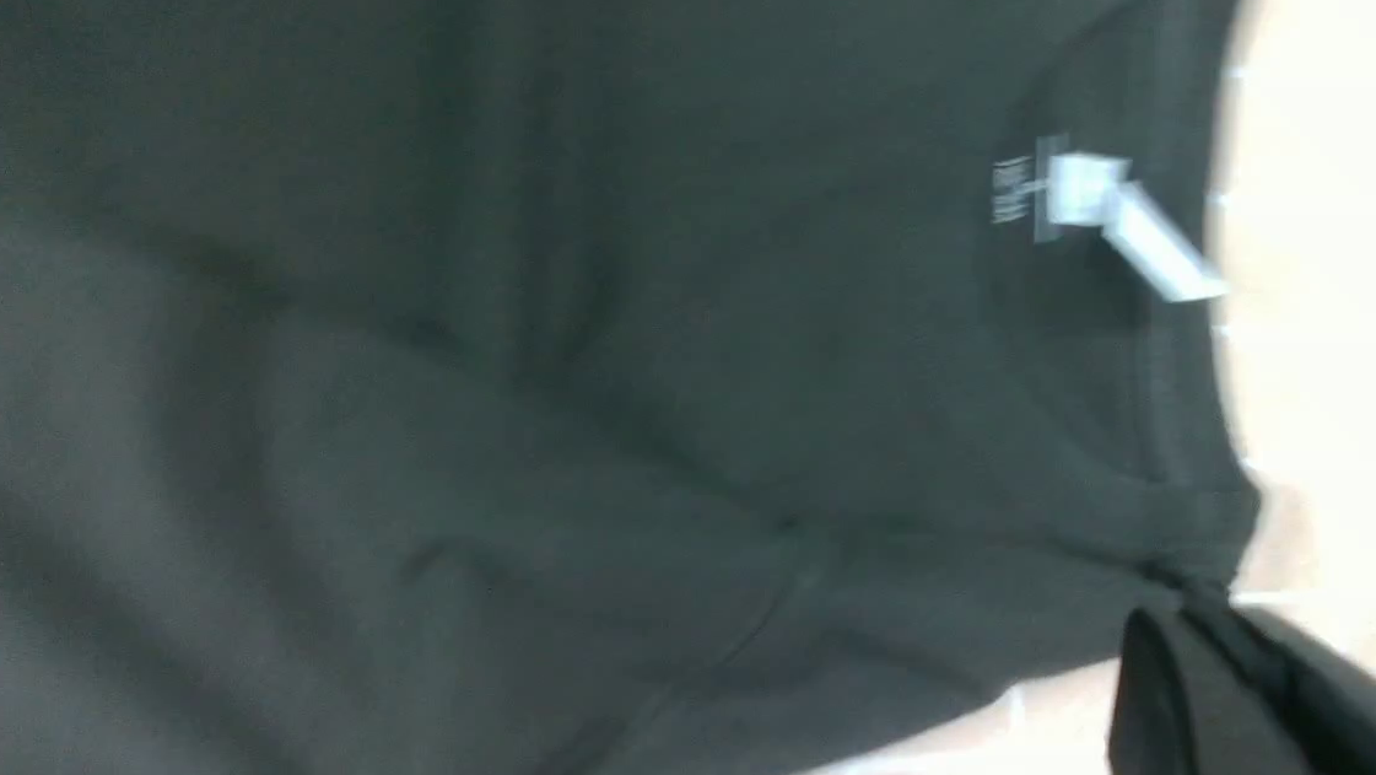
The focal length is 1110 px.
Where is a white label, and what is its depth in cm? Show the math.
Pixel: (1143, 232)
Edge pixels: (1113, 201), (1203, 298)
Size in pixels = sqrt((1203 - 1113)^2 + (298 - 201)^2) = 132 px
Actual size: about 3.9 cm
Distance from the camera = focal length * actual size / size in pixels = 1110 * 3.9 / 132 = 32.8 cm
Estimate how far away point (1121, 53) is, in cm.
32.4
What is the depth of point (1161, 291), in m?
0.32
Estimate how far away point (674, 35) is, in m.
0.31
